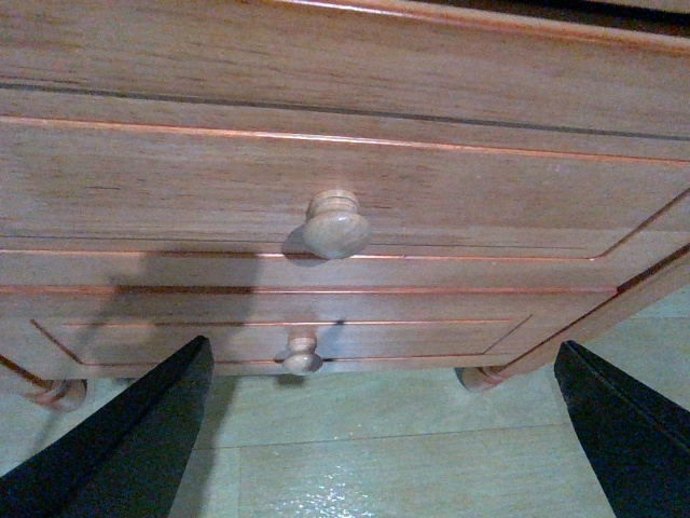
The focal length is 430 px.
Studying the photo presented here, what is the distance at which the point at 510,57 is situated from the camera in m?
0.110

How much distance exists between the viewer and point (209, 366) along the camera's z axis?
0.100 m

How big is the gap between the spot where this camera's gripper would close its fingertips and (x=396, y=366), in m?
0.263

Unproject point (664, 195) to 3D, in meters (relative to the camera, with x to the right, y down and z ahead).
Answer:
(0.128, -0.028, 0.171)

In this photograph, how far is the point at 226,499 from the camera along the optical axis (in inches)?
15.51

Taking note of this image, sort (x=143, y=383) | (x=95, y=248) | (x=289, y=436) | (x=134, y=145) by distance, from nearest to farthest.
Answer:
(x=143, y=383) < (x=134, y=145) < (x=95, y=248) < (x=289, y=436)

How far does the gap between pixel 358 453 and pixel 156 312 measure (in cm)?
29.1

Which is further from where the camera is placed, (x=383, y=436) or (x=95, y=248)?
(x=383, y=436)

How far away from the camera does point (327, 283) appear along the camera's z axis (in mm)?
210

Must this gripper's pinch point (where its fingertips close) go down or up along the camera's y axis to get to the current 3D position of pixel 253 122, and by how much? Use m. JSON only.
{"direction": "up", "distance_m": 0.062}

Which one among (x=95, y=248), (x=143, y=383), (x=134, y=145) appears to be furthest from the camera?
(x=95, y=248)

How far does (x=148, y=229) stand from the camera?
15.9 cm

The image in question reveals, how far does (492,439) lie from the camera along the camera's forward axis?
45.8 centimetres

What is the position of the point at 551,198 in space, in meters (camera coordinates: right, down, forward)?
(0.079, -0.026, 0.164)

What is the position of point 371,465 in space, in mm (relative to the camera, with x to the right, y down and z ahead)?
(27, 200, 428)

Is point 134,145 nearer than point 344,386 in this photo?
Yes

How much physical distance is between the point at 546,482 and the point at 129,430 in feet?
1.608

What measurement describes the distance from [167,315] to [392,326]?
13.0cm

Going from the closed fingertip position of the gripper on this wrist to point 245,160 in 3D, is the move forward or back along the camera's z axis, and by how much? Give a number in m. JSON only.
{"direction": "forward", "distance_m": 0.031}

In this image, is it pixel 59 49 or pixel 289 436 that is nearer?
pixel 59 49

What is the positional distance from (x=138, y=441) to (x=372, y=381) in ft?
1.373

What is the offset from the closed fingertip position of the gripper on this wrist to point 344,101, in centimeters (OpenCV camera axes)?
(-0.9, -6.6, 1.6)

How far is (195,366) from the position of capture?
3.51 inches

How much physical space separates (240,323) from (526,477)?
0.369 m

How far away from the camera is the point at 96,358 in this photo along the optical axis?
10.67 inches

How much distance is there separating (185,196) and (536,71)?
0.371 ft

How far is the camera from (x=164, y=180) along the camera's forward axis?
13.7 centimetres
